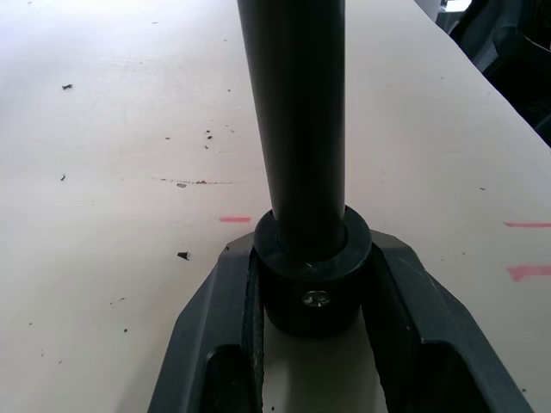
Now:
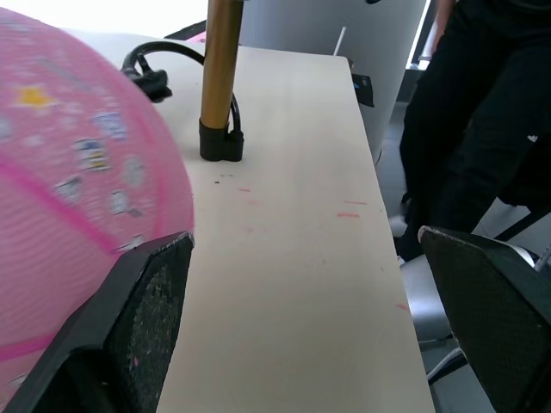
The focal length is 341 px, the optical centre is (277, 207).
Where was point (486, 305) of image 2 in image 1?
on the gripper
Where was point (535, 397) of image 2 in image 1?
on the gripper
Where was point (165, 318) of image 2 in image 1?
on the gripper
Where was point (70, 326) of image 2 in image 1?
on the gripper
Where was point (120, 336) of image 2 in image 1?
on the gripper
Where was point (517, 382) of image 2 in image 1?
on the gripper
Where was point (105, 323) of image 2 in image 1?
on the gripper
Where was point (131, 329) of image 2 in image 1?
on the gripper
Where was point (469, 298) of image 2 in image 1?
on the gripper
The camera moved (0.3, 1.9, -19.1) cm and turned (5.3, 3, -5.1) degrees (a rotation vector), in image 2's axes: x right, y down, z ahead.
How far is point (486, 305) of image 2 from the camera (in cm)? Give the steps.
Match in image 1: it moves with the camera, so can't triangulate
Depth ≈ 7.2 cm
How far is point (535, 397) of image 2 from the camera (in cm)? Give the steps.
Match in image 1: it moves with the camera, so can't triangulate
Depth ≈ 6.0 cm
